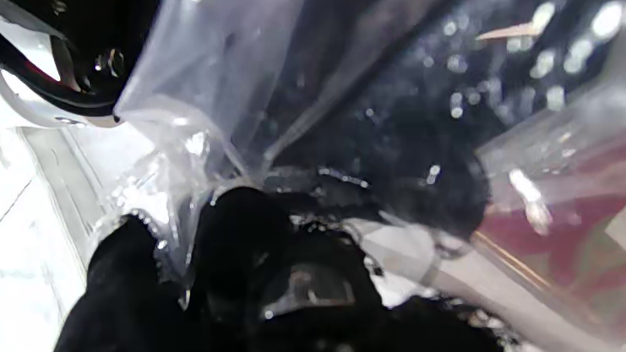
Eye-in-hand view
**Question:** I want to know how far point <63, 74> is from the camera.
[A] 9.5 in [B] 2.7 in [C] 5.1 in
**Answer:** [C] 5.1 in

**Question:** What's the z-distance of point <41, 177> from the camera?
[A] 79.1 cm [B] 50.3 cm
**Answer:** [A] 79.1 cm

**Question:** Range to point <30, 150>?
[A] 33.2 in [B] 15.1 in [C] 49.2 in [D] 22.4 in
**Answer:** [A] 33.2 in

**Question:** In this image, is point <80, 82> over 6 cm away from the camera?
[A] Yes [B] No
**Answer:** [A] Yes

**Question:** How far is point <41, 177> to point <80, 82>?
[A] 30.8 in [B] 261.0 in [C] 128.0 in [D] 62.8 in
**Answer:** [A] 30.8 in

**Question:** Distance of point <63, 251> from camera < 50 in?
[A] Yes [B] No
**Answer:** [A] Yes

